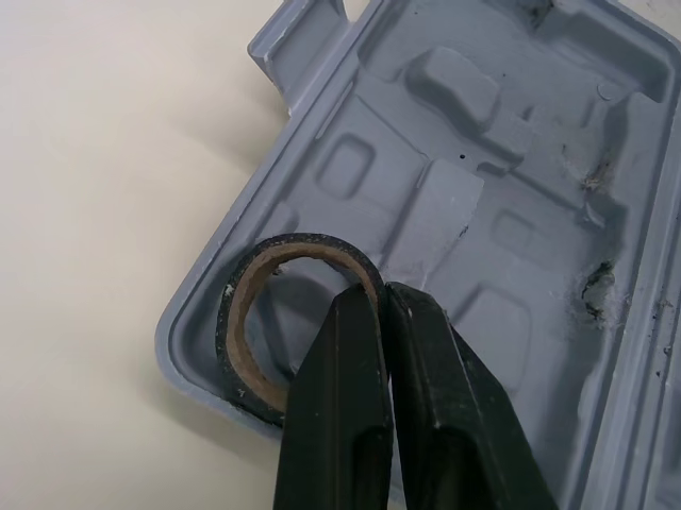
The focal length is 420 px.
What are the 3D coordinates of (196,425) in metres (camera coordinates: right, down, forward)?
(-0.039, 0.046, 0.112)

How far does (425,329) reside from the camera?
74mm

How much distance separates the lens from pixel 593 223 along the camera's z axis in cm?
15.1

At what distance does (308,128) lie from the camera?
0.127m

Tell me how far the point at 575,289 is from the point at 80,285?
0.159 metres

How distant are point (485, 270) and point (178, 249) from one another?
0.322ft

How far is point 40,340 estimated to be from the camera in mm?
114

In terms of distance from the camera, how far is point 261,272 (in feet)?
0.326

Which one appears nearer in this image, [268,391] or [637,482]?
[268,391]

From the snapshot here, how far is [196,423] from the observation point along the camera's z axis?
11.2 cm

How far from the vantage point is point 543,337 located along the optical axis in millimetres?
136

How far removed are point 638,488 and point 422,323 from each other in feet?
0.313

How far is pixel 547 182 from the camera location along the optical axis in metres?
0.153

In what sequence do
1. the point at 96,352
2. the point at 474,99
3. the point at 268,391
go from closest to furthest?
the point at 268,391 → the point at 96,352 → the point at 474,99

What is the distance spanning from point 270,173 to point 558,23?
0.144m

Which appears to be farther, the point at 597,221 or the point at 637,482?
the point at 597,221

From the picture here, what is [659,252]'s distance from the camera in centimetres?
14.1

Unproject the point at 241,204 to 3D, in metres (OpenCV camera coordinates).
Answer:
(-0.028, -0.014, 0.114)

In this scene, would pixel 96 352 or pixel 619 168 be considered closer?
pixel 96 352

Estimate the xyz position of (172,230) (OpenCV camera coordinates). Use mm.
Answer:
(-52, -8, 128)

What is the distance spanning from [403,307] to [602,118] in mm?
144

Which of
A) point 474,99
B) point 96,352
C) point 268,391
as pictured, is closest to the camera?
point 268,391

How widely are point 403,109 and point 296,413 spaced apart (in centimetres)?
11.4
